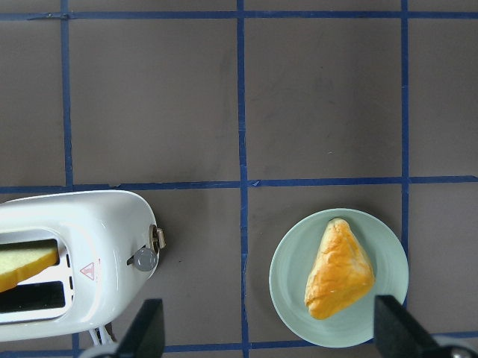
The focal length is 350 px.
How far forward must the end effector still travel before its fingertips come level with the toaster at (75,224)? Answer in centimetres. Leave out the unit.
17.0
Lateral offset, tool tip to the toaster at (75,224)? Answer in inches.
left 6.7
